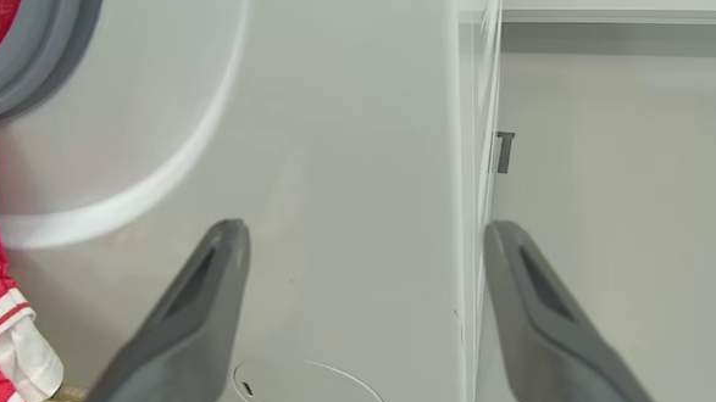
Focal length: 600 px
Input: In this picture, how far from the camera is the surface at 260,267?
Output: Estimated at 308 millimeters.
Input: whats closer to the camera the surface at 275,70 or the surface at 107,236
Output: The surface at 275,70 sits closer.
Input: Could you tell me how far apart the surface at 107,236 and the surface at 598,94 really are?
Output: 637 millimeters
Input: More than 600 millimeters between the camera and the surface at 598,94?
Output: yes
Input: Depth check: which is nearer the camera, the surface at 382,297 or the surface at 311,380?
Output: Closer: the surface at 382,297
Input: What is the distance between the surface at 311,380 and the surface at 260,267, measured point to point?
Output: About 107 millimeters apart.
